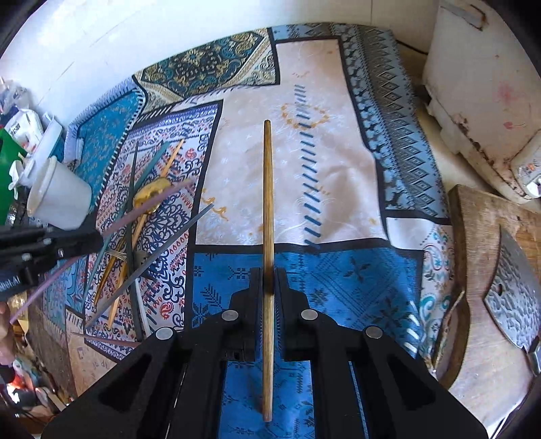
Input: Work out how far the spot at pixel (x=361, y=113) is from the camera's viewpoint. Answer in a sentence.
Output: Its depth is about 20.0 cm.
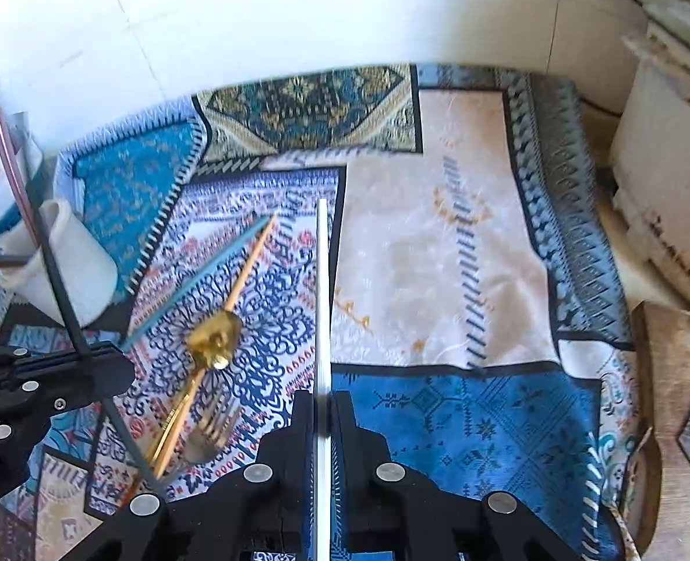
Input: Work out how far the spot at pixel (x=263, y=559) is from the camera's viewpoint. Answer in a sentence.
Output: Its depth is about 16.4 cm.
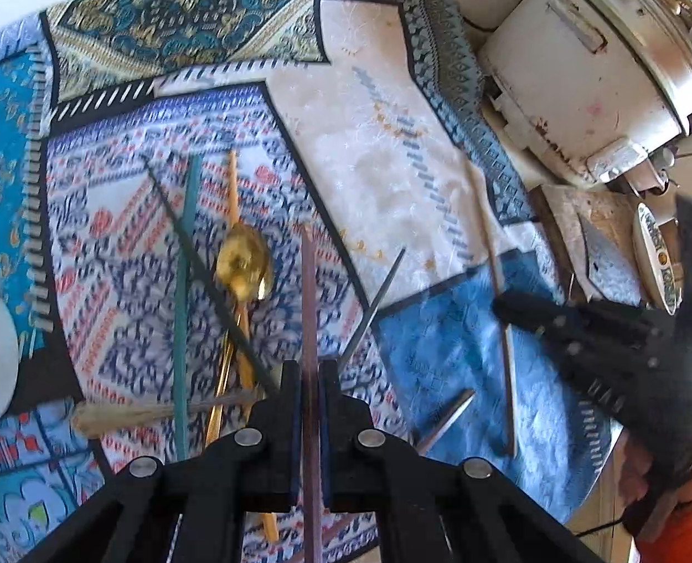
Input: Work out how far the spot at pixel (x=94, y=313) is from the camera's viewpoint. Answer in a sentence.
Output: Its depth is about 14.5 cm.
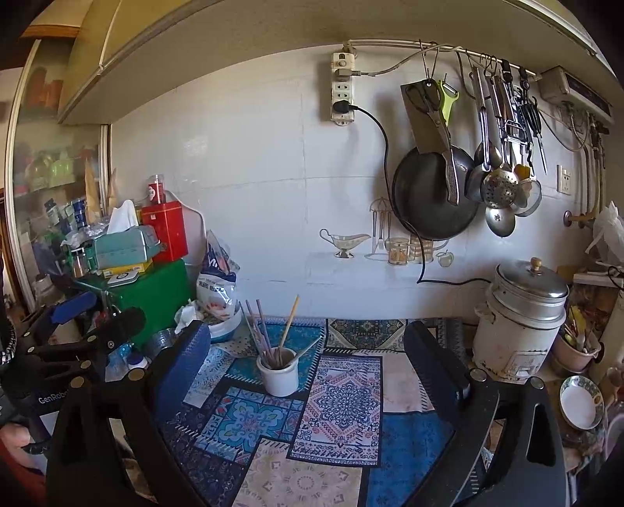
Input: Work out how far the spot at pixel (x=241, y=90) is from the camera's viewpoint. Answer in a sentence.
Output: Its depth is about 56.1 cm.
